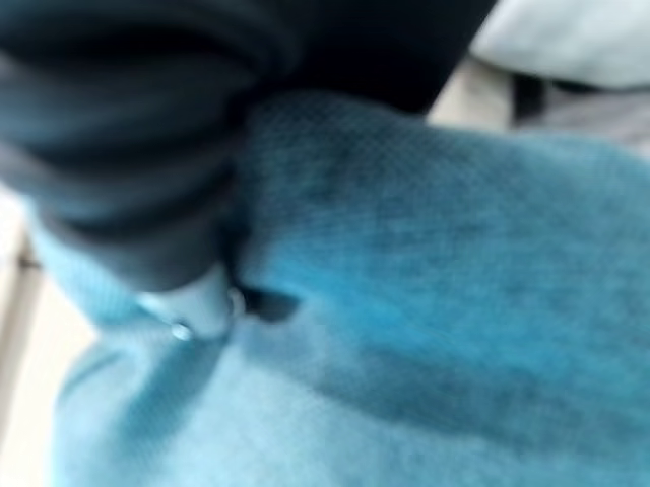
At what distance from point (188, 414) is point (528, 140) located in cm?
10.1

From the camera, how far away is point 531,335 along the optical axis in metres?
0.07

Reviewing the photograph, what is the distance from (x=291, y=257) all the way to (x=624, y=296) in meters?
0.07

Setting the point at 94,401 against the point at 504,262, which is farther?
the point at 94,401

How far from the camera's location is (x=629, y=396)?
6.9 cm

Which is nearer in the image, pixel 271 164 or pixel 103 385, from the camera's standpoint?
pixel 271 164

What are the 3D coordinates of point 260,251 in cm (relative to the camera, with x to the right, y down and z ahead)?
(-1.1, -0.2, 7.1)

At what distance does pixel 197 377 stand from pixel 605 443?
0.10 metres

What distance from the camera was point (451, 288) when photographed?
0.07 m

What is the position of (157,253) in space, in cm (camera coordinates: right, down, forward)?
(-2.8, -0.1, 6.0)

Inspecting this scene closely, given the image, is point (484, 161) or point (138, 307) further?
point (138, 307)

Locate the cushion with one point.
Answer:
(458,284)

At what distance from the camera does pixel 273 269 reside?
0.07 metres

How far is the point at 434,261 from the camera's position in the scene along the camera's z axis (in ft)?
0.21

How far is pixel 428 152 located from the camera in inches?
2.49

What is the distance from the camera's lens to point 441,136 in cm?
6.3

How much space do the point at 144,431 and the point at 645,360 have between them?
11.7cm

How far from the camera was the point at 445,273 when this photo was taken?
6.4 centimetres
